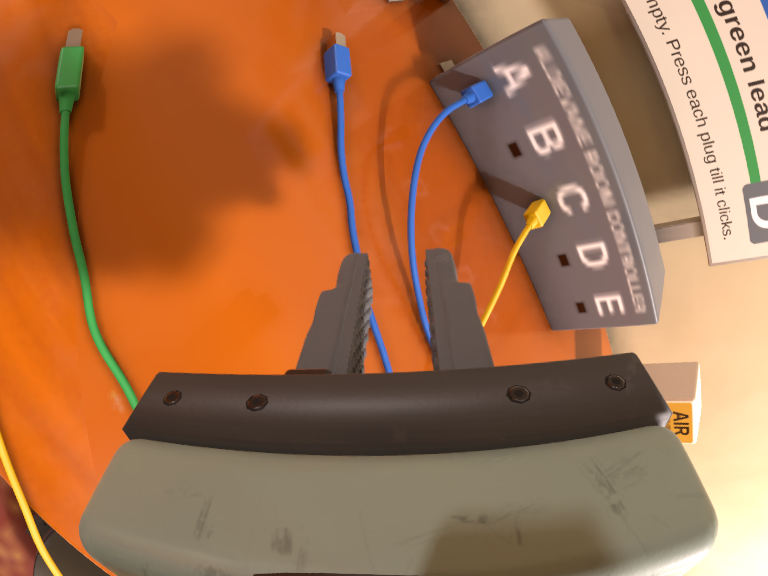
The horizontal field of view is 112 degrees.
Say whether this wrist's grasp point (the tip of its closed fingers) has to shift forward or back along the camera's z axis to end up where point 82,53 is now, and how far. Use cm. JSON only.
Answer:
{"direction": "back", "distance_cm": 3.7}

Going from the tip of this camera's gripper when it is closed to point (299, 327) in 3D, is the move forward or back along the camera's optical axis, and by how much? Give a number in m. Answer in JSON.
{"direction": "forward", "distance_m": 0.047}

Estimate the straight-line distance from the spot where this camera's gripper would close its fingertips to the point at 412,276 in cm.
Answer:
9.0

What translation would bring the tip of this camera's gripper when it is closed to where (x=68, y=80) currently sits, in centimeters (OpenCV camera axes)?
(-15.3, -9.0, -4.0)

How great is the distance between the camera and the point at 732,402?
1.443 feet

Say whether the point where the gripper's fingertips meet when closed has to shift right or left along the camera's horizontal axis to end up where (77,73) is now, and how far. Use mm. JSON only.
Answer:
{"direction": "left", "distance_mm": 151}

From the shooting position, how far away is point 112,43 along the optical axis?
0.485 ft

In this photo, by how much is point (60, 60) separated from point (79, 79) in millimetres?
17

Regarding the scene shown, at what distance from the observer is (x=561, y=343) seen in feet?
1.341

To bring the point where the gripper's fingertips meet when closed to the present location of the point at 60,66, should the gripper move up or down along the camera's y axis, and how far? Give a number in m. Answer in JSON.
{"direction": "up", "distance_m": 0.098}

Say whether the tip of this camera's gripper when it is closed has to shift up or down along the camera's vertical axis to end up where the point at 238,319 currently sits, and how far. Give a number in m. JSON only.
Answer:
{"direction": "down", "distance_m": 0.023}

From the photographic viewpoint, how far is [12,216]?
4.65 inches

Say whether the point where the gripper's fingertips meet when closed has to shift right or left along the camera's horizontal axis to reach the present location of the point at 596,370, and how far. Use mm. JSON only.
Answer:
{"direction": "right", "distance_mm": 37}

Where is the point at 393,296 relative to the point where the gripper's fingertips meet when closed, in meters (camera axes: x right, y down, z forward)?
(0.000, 0.012, 0.092)

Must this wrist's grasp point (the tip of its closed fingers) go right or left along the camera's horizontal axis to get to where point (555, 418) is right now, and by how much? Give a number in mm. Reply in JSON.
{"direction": "right", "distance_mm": 24}

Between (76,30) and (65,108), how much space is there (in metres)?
0.047

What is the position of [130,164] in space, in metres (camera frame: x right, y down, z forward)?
(-0.123, -0.060, 0.158)

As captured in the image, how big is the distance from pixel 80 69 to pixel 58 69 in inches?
0.46

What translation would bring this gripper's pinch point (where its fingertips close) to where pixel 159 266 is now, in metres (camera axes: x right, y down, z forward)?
(-0.112, -0.003, 0.001)

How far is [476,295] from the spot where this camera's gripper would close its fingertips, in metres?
0.165
